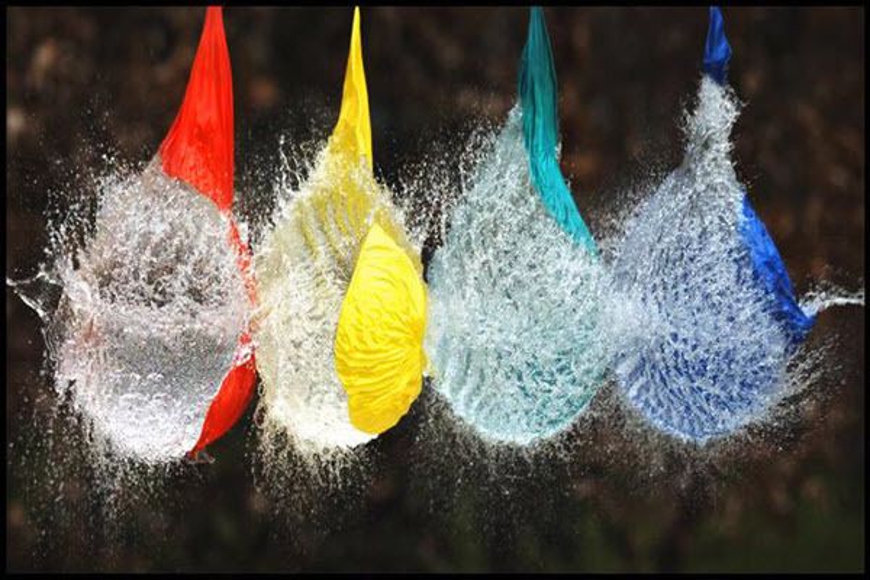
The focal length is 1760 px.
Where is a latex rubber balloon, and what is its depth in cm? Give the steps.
Pixel: (325, 283)
Opposite edges: (321, 448), (355, 13)
Size in pixels = √((355 − 321)² + (448 − 13)²) = 436 px
True size ≈ 19.8 cm
Depth = focal length × true size / size in pixels = 1760 × 19.8 / 436 = 79.9 cm
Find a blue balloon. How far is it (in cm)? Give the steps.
Pixel: (706, 286)
Opposite edges: (703, 440), (712, 7)
Size in pixels = √((712 − 703)² + (440 − 7)²) = 433 px
True size ≈ 20.2 cm
Depth = focal length × true size / size in pixels = 1760 × 20.2 / 433 = 82.1 cm
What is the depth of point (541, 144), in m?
0.794
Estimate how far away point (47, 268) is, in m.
0.840
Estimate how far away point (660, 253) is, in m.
0.821
